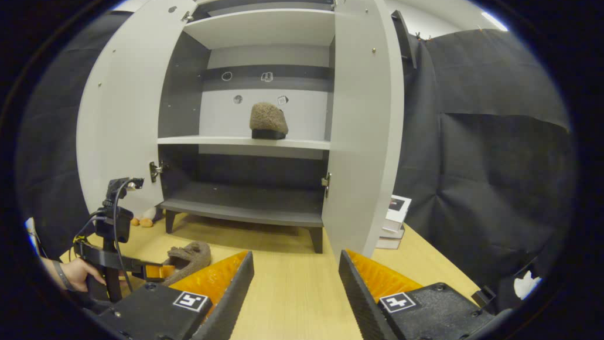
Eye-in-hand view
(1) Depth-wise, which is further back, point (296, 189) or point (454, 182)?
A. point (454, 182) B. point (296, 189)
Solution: A.
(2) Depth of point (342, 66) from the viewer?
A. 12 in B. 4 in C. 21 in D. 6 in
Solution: A.
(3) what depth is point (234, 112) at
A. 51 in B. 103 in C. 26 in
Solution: C.
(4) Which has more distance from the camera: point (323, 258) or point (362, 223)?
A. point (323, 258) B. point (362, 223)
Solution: A.
